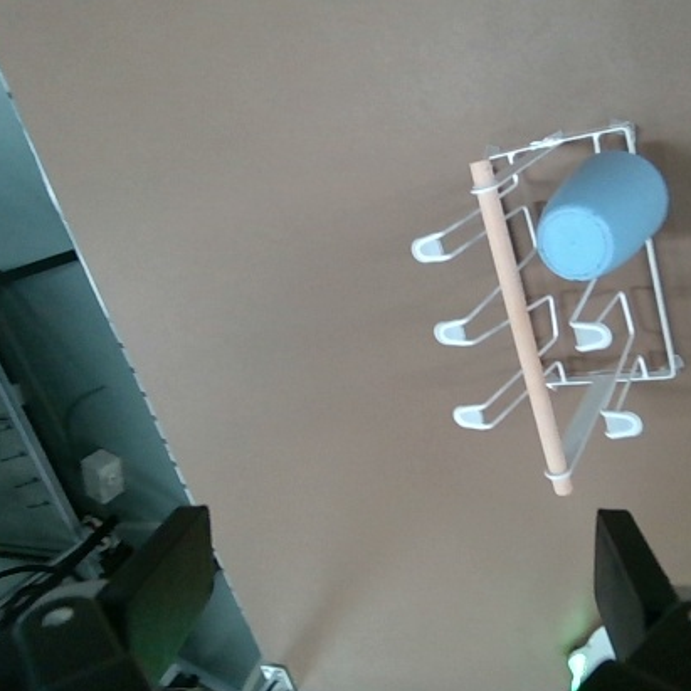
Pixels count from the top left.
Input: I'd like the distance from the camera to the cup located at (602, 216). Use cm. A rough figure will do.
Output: 41 cm.
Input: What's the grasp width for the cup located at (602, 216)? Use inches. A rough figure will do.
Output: 3 in.
